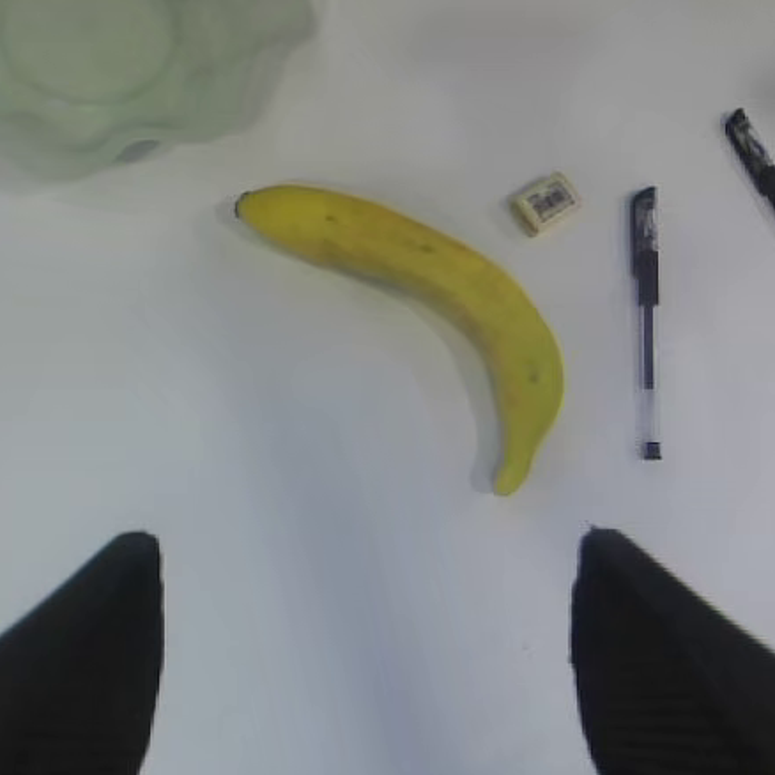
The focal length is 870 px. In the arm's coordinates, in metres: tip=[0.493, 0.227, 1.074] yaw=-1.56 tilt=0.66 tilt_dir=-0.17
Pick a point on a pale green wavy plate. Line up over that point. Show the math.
Pale green wavy plate: pixel (69, 48)
Where the gripper would land: (274, 605)
Gap right in the image ≈ -0.115 m
Gap up in the image ≈ 0.279 m
Image right, in the arm's axes = (cos(yaw), sin(yaw)) = (cos(-1.56), sin(-1.56)) = (0.011, -1.000)
Image up, in the arm's axes = (-sin(yaw), cos(yaw)) = (1.000, 0.011)
Move = gap right × image right + gap up × image up = -0.115 × (0.011, -1.000) + 0.279 × (1.000, 0.011) = (0.278, 0.118) m
Target = tip + move = (0.493, 0.227) + (0.278, 0.118) = (0.771, 0.345) m
Distance to move = √(0.278² + 0.118²) = 0.302 m
Lined up before moving (within 0.02 m)? 0.302 ≥ 0.02, so no
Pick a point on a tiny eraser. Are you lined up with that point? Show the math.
Tiny eraser: pixel (544, 202)
Where the gripper would land: (274, 605)
Gap right in the image ≈ 0.135 m
Gap up in the image ≈ 0.206 m
Image right, in the arm's axes = (cos(yaw), sin(yaw)) = (cos(-1.56), sin(-1.56)) = (0.011, -1.000)
Image up, in the arm's axes = (-sin(yaw), cos(yaw)) = (1.000, 0.011)
Move = gap right × image right + gap up × image up = 0.135 × (0.011, -1.000) + 0.206 × (1.000, 0.011) = (0.207, -0.133) m
Target = tip + move = (0.493, 0.227) + (0.207, -0.133) = (0.700, 0.094) m
Distance to move = √(0.207² + (-0.133)²) = 0.246 m
Lined up (within 0.02 m)? 0.246 ≥ 0.02, so no
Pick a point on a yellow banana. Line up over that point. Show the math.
Yellow banana: pixel (430, 296)
Where the gripper would land: (274, 605)
Gap right in the image ≈ 0.071 m
Gap up in the image ≈ 0.145 m
Image right, in the arm's axes = (cos(yaw), sin(yaw)) = (cos(-1.56), sin(-1.56)) = (0.011, -1.000)
Image up, in the arm's axes = (-sin(yaw), cos(yaw)) = (1.000, 0.011)
Move = gap right × image right + gap up × image up = 0.071 × (0.011, -1.000) + 0.145 × (1.000, 0.011) = (0.146, -0.069) m
Target = tip + move = (0.493, 0.227) + (0.146, -0.069) = (0.639, 0.158) m
Distance to move = √(0.146² + (-0.069)²) = 0.161 m
Lined up before moving (within 0.02 m)? 0.161 ≥ 0.02, so no
